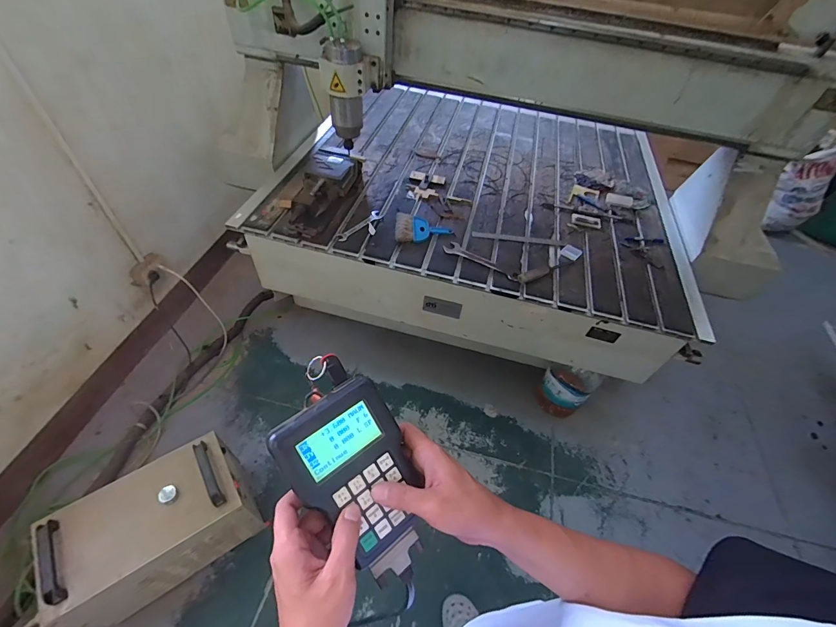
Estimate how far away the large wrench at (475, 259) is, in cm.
117.0
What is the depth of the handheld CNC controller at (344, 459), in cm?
35.6
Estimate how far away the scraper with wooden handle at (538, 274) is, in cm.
119.5
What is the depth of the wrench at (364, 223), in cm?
124.4
